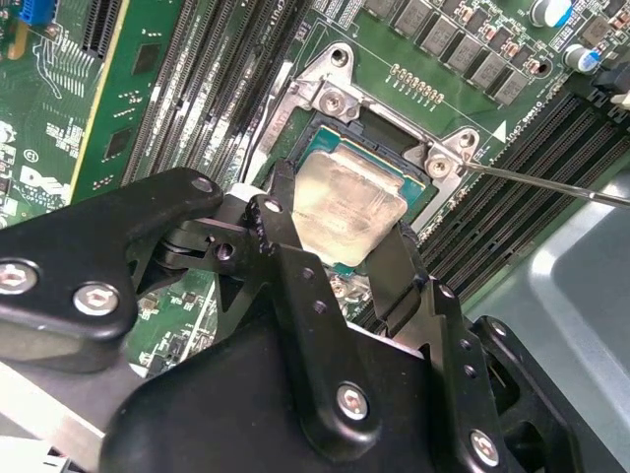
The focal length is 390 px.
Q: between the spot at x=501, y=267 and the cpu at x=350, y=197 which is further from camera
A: The spot at x=501, y=267.
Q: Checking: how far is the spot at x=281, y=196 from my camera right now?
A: 12.6 centimeters.
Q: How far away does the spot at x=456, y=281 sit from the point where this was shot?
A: 18.0 centimeters.
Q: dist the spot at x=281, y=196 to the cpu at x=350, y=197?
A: 3.0 centimeters.
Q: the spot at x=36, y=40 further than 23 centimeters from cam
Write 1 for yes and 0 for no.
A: 0
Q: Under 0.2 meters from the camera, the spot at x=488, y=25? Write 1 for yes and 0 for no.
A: 1
